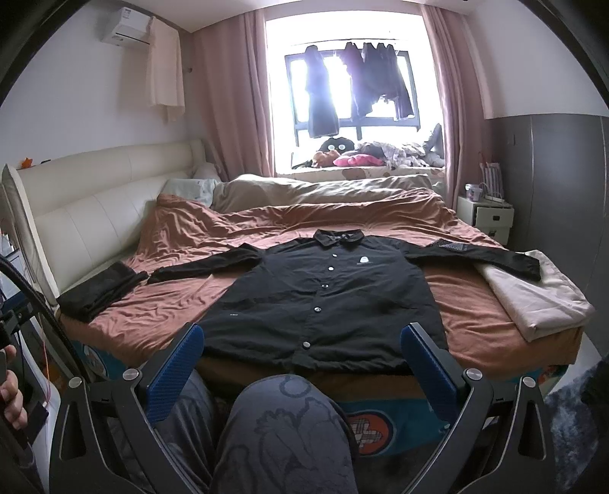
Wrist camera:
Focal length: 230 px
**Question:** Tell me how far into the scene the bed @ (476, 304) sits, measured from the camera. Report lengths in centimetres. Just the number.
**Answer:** 38.8

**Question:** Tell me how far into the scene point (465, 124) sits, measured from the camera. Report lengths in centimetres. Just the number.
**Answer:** 136.5

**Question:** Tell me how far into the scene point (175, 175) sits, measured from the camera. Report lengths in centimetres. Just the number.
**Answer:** 148.4

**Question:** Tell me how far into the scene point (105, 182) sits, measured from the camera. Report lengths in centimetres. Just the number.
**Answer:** 92.3

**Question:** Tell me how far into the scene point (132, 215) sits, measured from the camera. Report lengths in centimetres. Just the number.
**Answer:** 109.9

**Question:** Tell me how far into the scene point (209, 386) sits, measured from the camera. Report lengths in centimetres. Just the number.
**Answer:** 35.1

